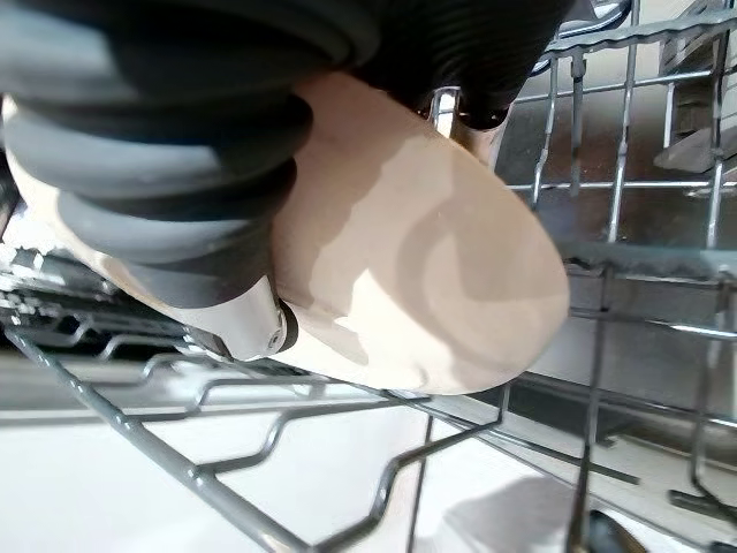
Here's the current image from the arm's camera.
Of the two, the spot at pixel (x=341, y=201) and the spot at pixel (x=442, y=372), the one nearest the camera is the spot at pixel (x=341, y=201).
Measured in 3D, the distance from the spot at pixel (x=341, y=201) to the spot at pixel (x=455, y=89) is 4 cm.
The spot at pixel (x=187, y=307) and the spot at pixel (x=442, y=372) sit about 8 cm from each other.
The picture puts the spot at pixel (x=367, y=169) at a depth of 8 cm.
The distance from the camera to the spot at pixel (x=455, y=89) comes out to 9 cm.
Out of the spot at pixel (x=499, y=293) and the spot at pixel (x=187, y=307), the one further from the camera is the spot at pixel (x=499, y=293).
Judging by eye, the spot at pixel (x=350, y=318) is 10 cm from the camera.
The distance from the spot at pixel (x=350, y=318) to the spot at pixel (x=499, y=293) is 4 cm.
